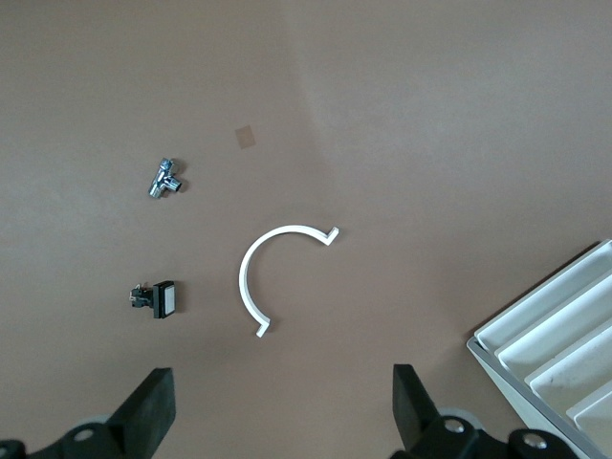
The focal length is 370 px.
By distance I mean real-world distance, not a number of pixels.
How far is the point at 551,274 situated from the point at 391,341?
266 mm

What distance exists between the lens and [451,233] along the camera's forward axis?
1.829 ft

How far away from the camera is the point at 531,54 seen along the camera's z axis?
1.757 ft

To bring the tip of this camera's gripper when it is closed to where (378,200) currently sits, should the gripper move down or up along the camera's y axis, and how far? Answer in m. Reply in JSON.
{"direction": "up", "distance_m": 0.112}

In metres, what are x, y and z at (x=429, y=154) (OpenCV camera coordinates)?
(0.179, -0.117, 0.547)

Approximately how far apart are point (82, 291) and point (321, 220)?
1.247 ft

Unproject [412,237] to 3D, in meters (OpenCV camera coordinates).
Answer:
(0.156, 0.006, 0.558)

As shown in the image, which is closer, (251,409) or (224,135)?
(224,135)

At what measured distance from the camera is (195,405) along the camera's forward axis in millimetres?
578

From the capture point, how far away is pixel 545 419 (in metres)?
0.383

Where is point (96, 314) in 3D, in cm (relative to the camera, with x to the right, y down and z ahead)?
(-32.7, 12.3, 56.4)

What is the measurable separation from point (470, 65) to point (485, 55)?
0.025 meters

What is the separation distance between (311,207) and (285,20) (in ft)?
0.887

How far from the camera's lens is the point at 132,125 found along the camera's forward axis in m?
0.540

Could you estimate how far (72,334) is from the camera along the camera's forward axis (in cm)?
56.7

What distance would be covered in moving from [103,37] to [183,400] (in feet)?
1.818

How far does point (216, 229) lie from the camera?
1.819 feet

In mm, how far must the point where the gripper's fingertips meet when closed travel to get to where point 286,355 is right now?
428

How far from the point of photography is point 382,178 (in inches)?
21.64

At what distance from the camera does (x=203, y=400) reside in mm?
577

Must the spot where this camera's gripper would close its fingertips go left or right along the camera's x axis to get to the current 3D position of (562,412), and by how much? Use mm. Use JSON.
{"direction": "right", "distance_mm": 282}

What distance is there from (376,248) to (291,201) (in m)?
0.146

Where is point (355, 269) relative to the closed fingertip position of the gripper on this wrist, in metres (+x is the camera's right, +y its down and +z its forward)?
(0.080, -0.009, 0.397)
